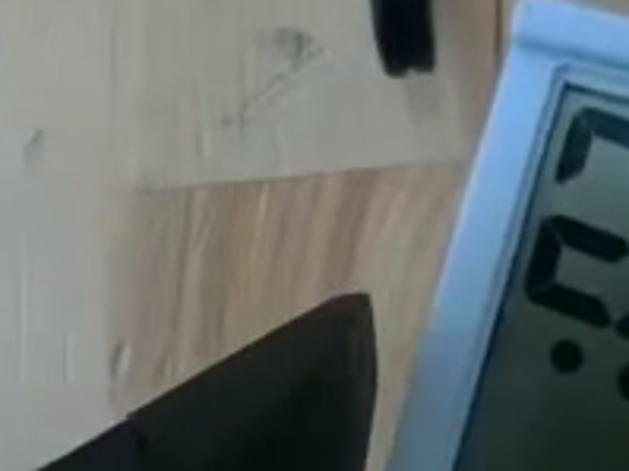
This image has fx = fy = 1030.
Prompt: Say which is nearer to the lens: pixel (118, 213) or pixel (482, 459).
Response: In this photo, of pixel (118, 213) and pixel (482, 459), the one closer to the camera is pixel (482, 459).

Prompt: Calculate the distance from the white digital clock at pixel (621, 349) to pixel (169, 254). Roughly is fine.
Response: The Euclidean distance from the white digital clock at pixel (621, 349) to pixel (169, 254) measures 55 millimeters.

Prompt: Along the viewing direction, how far away is the white digital clock at pixel (621, 349)? Roughly is fine.
Response: The white digital clock at pixel (621, 349) appears at a camera distance of 94 millimeters.

Prompt: Give me the depth of pixel (169, 254). Roughly is fine.
Response: The distance between the camera and pixel (169, 254) comes out to 124 millimeters.

Prompt: For pixel (478, 203) and pixel (270, 1), which is farther from the camera?
Response: Between pixel (478, 203) and pixel (270, 1), the object deeper in the scene is pixel (270, 1).

Prompt: What is the depth value of pixel (282, 71)? Roughly is fine.
Response: Seen from the camera, pixel (282, 71) lies at a depth of 122 millimeters.

Prompt: Straight-line distance, pixel (482, 459) to pixel (118, 213)? Roughly is fine.
Response: Pixel (482, 459) and pixel (118, 213) are 53 millimeters apart.

